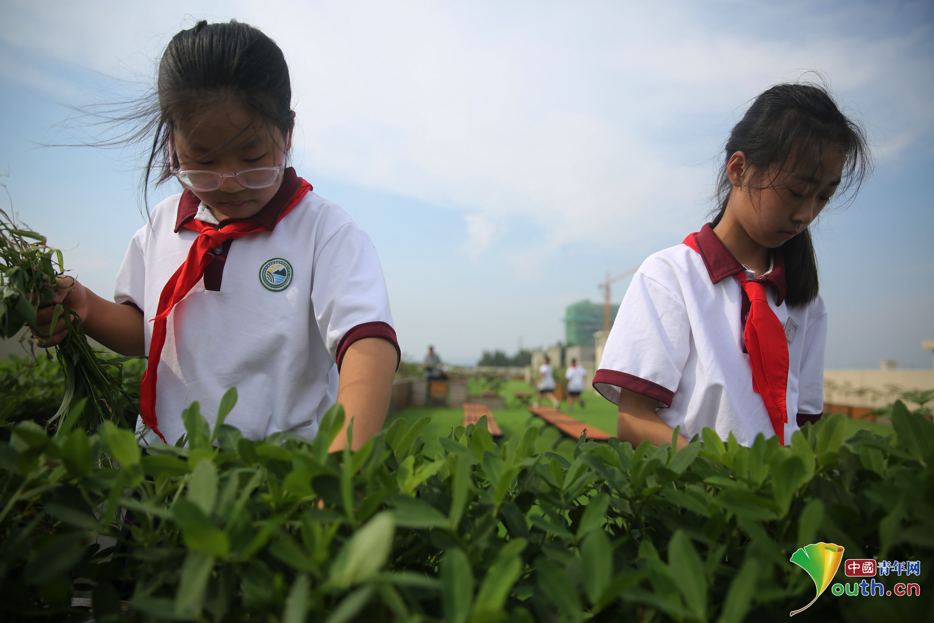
the white eyeglasses at (218,177) length estimate (inches) = 5.1
the white eyeglasses at (218,177) z distance from camera (inches) = 29.0
nearer of the girl with ponytail at (739,286) and the white polo shirt at (257,311) = white polo shirt
distance between the white eyeglasses at (218,177) and the girl with ponytail at (739,286) (inches) = 27.6
line length the white polo shirt at (257,311) to the maroon sleeve cuff at (633,385) (inches) = 18.8
